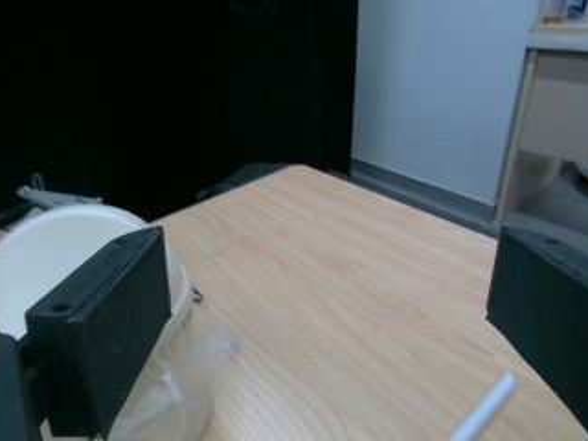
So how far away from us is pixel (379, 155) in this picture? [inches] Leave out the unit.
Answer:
75.4
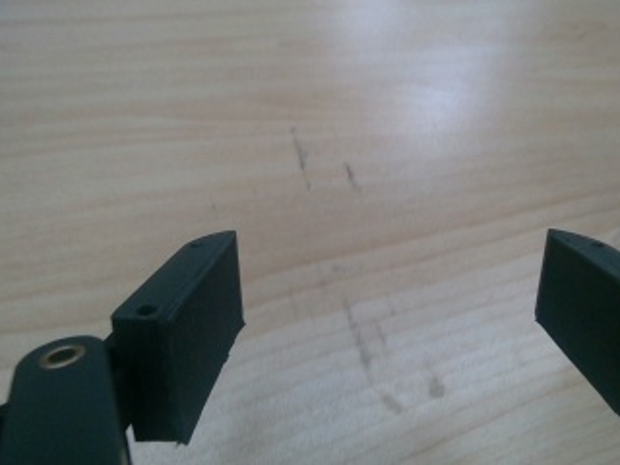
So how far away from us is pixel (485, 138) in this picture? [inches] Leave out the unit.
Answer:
8.6
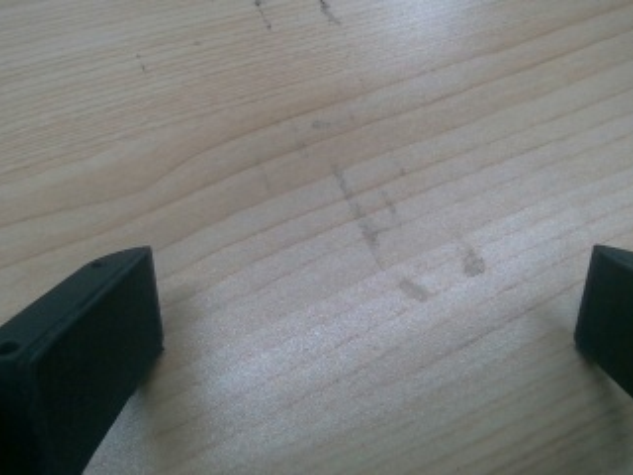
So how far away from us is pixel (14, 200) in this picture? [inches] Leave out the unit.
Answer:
4.7
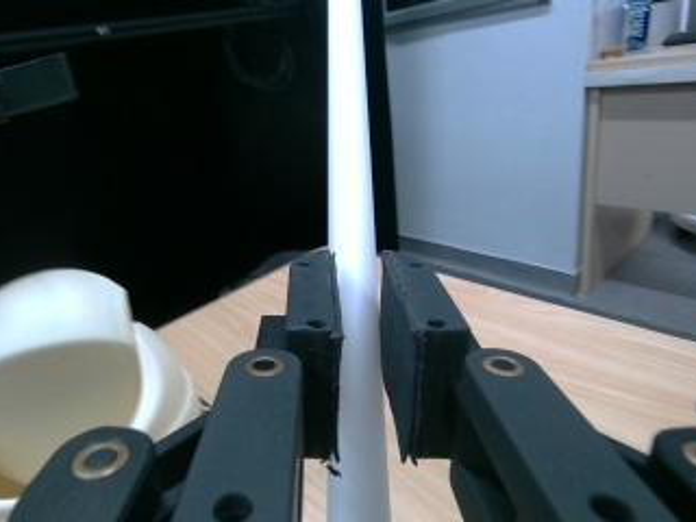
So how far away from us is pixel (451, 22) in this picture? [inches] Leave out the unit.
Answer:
60.7
